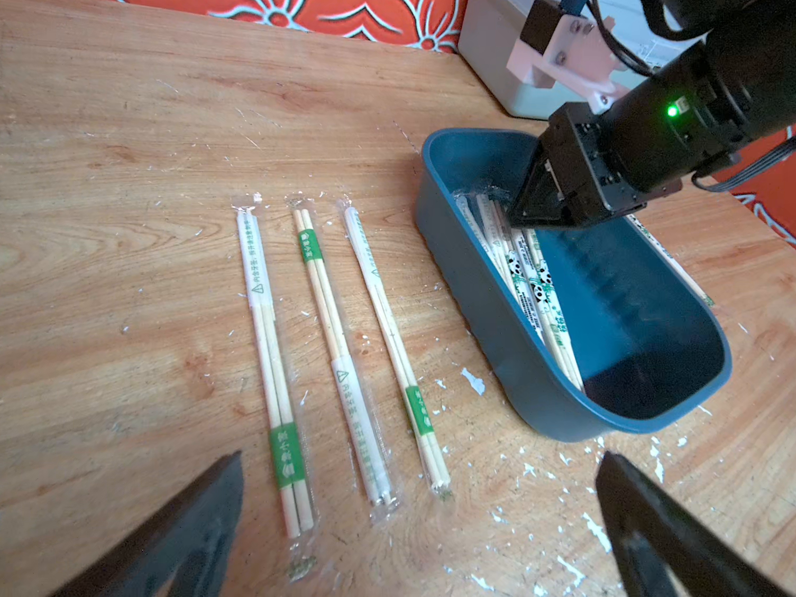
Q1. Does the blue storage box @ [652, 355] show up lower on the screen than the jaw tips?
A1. No.

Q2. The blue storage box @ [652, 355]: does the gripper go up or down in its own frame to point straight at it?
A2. Shift down.

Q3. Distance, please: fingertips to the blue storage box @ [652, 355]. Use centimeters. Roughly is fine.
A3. It's 27 centimeters.

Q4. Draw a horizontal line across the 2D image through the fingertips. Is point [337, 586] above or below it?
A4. In the 2D image, point [337, 586] is below the fingertips.

